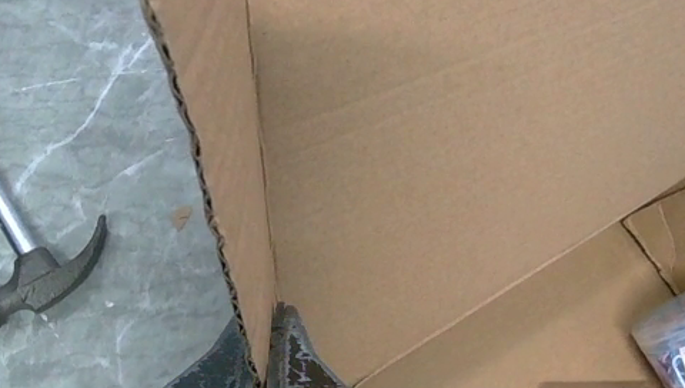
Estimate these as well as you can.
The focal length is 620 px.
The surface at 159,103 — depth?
Close to 12in.
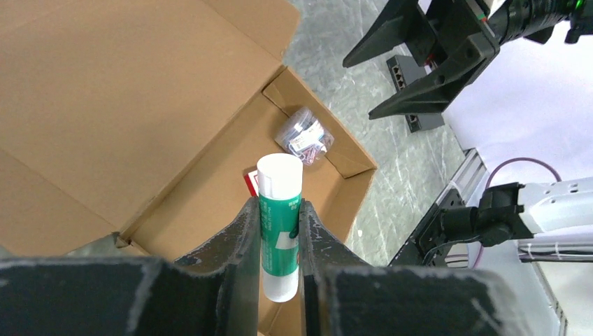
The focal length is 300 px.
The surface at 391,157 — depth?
Close to 22in.
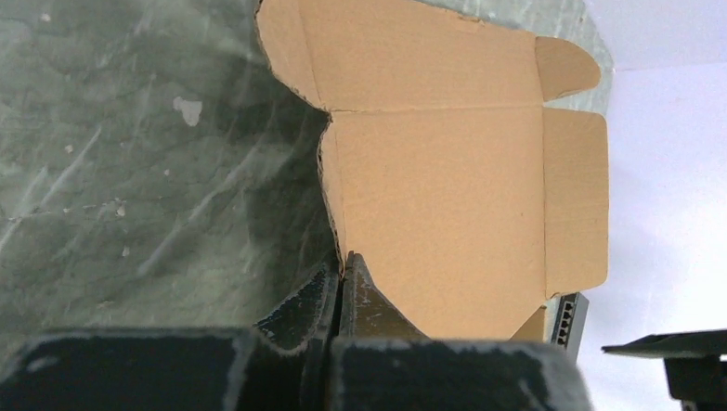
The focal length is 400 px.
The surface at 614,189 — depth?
Close to 31in.
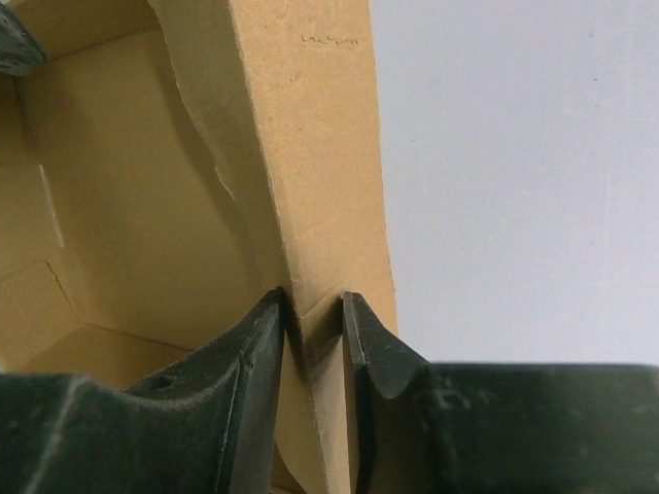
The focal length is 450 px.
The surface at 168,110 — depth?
Close to 9in.
